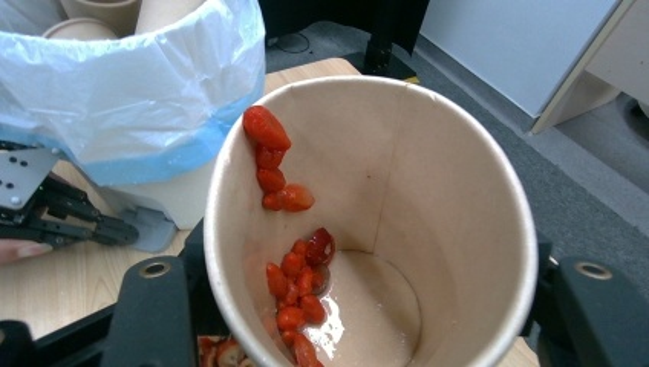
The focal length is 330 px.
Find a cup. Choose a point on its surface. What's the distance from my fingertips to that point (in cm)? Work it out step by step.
Where the fingertips would meet: at (349, 202), depth ≈ 11.2 cm
Cup: at (444, 176), depth ≈ 10.2 cm
Forward = object depth - fingertip depth = 10.2 - 11.2 = -1.0 cm
Right of the fingertips ≈ 2.8 cm
Down from the fingertips ≈ -0.9 cm
Total distance = √(forward² + right² + down²) = √((-1.0)² + 2.8² + (-0.9)²) = 3.1 cm
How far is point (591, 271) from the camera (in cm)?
6.5
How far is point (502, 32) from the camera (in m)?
1.401
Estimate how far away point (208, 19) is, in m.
0.239
